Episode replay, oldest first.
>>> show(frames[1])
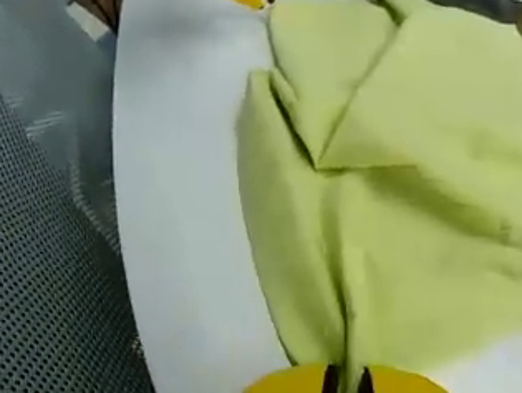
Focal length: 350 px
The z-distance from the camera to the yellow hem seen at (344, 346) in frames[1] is 4.5 inches.
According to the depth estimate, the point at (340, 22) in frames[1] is 10.5 inches from the camera.
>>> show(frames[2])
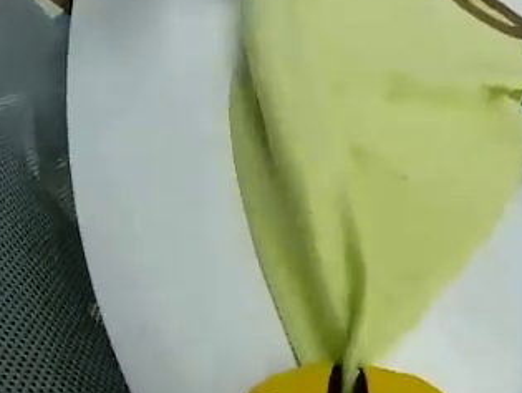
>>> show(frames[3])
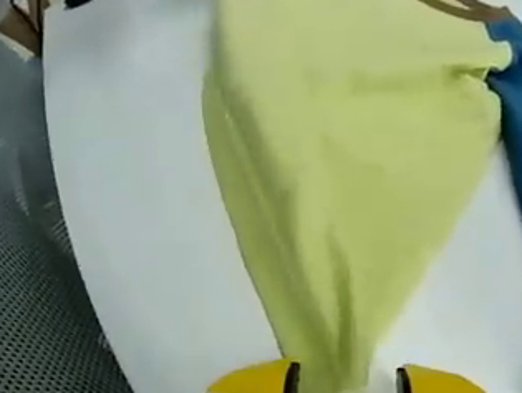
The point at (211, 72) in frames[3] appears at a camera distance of 9.4 inches.
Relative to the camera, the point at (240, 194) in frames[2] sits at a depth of 6.6 inches.
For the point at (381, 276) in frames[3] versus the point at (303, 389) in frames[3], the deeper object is the point at (381, 276) in frames[3].
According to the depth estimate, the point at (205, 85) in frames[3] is 9.3 inches from the camera.
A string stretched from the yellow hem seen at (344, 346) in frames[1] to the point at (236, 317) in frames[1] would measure 1.8 inches.
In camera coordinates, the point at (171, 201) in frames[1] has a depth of 7.0 inches.
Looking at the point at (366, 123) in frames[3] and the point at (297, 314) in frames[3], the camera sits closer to the point at (297, 314) in frames[3].
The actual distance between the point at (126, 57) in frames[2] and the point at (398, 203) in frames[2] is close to 8.9 inches.
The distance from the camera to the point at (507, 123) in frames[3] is 6.8 inches.
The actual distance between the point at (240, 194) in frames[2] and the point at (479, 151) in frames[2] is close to 5.2 inches.
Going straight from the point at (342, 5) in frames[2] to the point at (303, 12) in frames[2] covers 1.7 inches.
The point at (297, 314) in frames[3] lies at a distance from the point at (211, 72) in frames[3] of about 7.0 inches.
